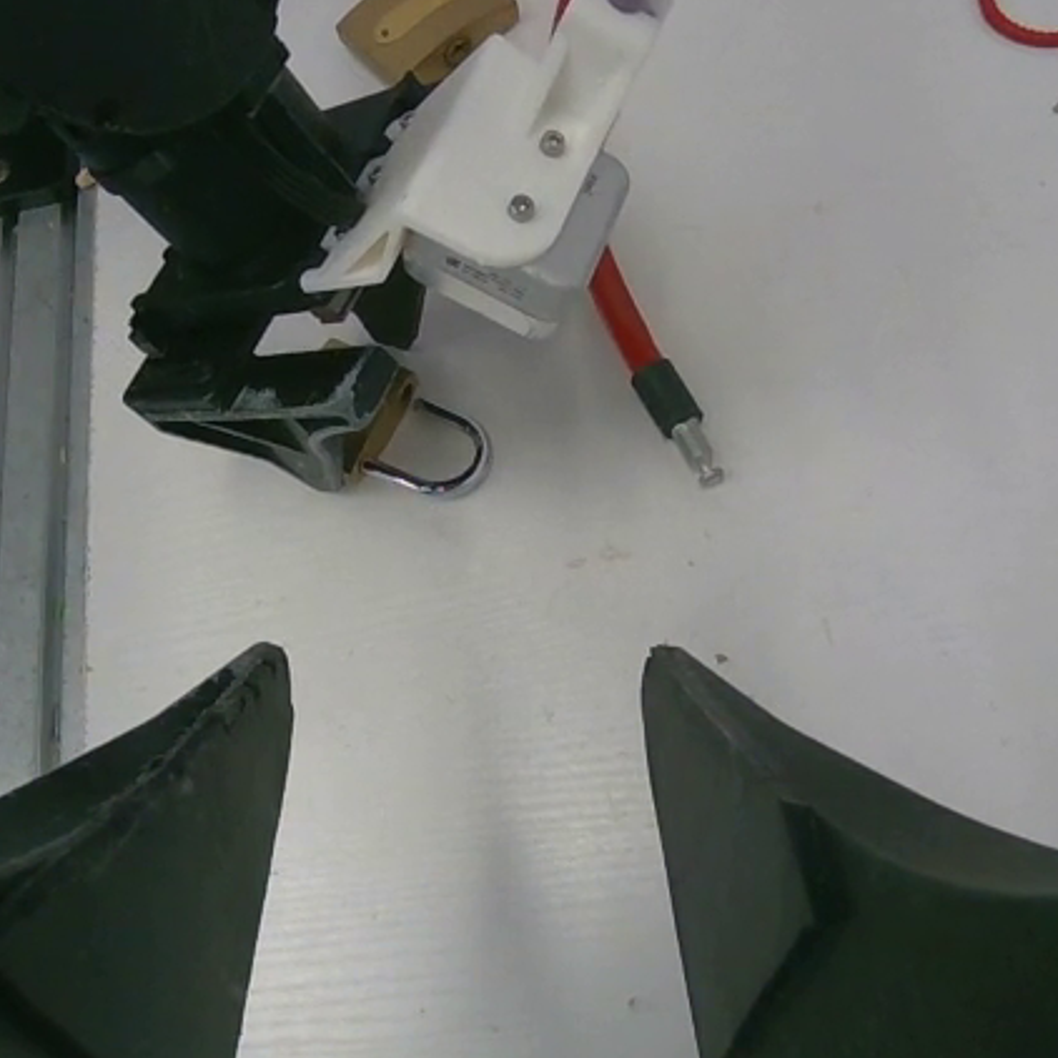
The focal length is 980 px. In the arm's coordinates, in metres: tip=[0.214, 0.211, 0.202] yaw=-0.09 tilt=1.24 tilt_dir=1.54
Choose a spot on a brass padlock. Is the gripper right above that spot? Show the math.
Brass padlock: at (437, 8)
Where the gripper would land: (566, 801)
Offset right in the picture ≈ -0.044 m
Offset up in the picture ≈ 0.336 m
Picture right, in the arm's axes = (cos(yaw), sin(yaw)) = (cos(-0.09), sin(-0.09)) = (0.996, -0.090)
Picture up, in the arm's axes = (-sin(yaw), cos(yaw)) = (0.090, 0.996)
Move = offset right × picture right + offset up × picture up = -0.044 × (0.996, -0.090) + 0.336 × (0.090, 0.996) = (-0.014, 0.339) m
Target = tip + move = (0.214, 0.211) + (-0.014, 0.339) = (0.200, 0.550) m
Length of the move = √((-0.014)² + 0.339²) = 0.339 m
Lined up (within 0.02 m)? 0.339 ≥ 0.02, so no
